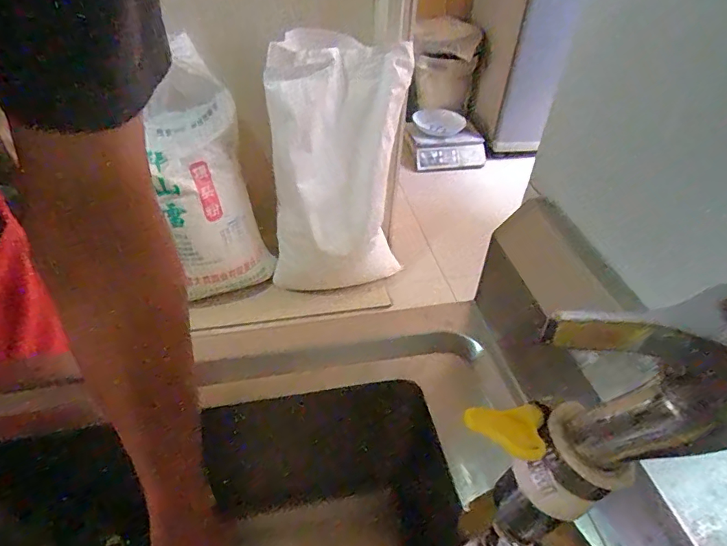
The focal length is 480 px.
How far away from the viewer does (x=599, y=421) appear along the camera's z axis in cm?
15.1

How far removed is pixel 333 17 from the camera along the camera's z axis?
4.272 ft

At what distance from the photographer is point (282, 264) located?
1.595 m

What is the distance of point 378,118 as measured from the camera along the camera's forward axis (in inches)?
52.69

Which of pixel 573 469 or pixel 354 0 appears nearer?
pixel 573 469

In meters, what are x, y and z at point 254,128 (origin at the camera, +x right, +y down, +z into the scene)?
(-0.328, -0.437, 1.456)

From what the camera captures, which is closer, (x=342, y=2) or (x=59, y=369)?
(x=59, y=369)

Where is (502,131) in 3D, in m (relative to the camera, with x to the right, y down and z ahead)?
(0.620, -0.629, 2.149)

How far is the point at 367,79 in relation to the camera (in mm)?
1308

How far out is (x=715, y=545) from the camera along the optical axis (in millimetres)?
251

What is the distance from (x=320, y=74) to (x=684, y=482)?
1240 mm

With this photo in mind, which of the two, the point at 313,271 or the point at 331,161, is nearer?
the point at 331,161

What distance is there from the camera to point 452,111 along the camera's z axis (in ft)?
7.387

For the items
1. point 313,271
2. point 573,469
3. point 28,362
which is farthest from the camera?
point 313,271

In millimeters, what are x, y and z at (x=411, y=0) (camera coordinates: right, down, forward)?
(124, -709, 1254)

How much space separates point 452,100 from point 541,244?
1985 millimetres

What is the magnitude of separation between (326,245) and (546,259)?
102.7cm

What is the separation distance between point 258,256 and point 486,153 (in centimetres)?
123.1

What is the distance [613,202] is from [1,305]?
0.564m

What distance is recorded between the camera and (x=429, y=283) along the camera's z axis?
2030 mm

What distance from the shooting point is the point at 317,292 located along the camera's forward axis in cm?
160.9

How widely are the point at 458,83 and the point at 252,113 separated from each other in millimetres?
1198

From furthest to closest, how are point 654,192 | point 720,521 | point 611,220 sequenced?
point 611,220 > point 654,192 > point 720,521
